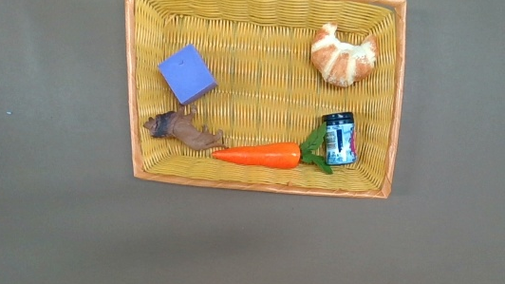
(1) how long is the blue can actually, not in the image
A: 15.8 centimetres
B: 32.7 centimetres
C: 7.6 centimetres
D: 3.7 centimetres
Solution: C
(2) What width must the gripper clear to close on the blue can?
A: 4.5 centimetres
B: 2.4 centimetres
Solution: A
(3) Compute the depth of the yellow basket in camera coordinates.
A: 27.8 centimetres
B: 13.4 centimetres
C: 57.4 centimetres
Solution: C
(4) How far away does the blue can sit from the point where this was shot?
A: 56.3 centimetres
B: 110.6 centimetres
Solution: A
